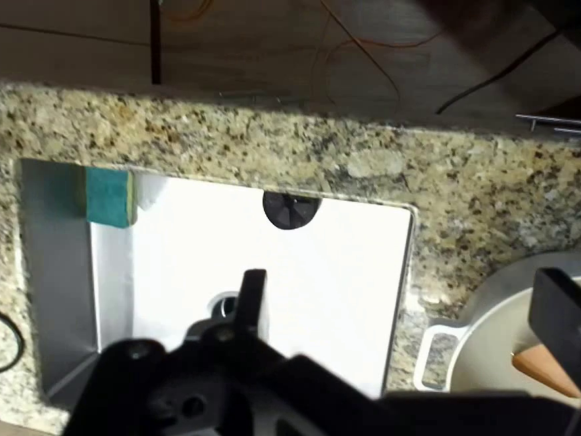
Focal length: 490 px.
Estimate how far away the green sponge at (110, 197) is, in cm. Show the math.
Physical size ≈ 8.0 cm
Opposite edges: (85, 197), (135, 197)
Apparent size = 135 - 85 = 50 px
Distance = focal length · physical size / apparent size = 490 · 8.0 / 50 = 78.4 cm
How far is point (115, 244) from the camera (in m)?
0.819
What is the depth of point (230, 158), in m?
0.564
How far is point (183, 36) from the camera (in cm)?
138.9
